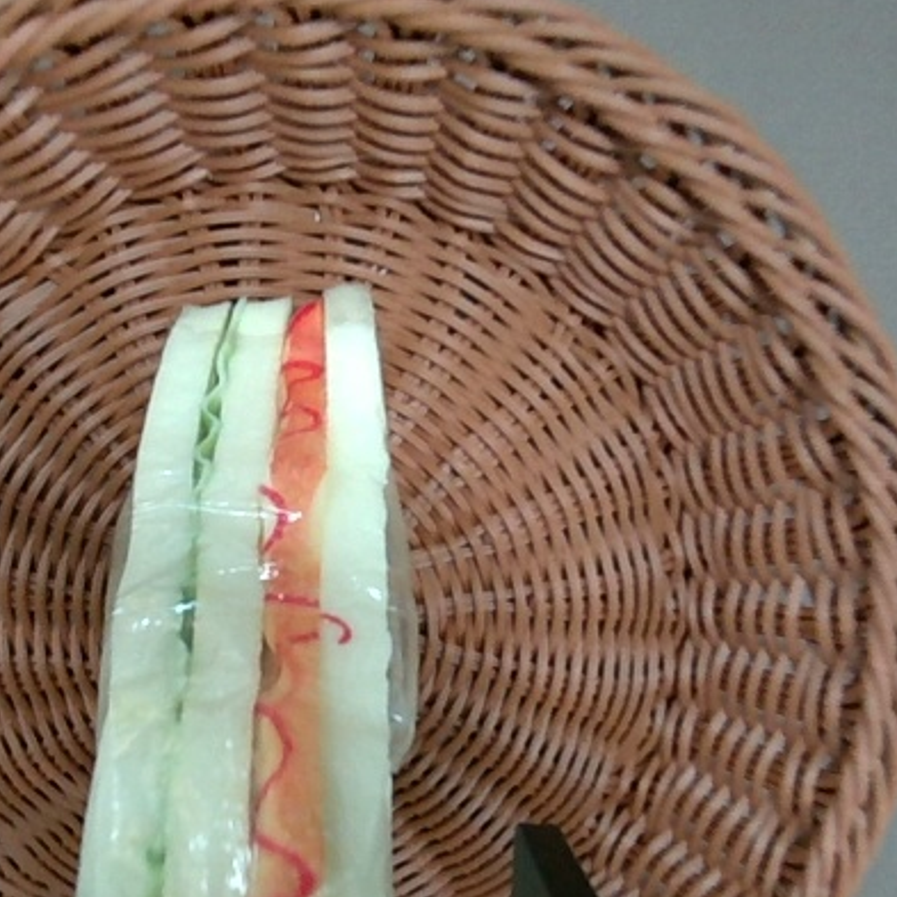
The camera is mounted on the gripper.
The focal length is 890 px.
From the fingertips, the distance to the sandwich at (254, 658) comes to 0.04 m.
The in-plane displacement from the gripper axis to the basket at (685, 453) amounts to 0.10 m to the right and 0.07 m up.
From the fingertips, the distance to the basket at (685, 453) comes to 0.14 m.
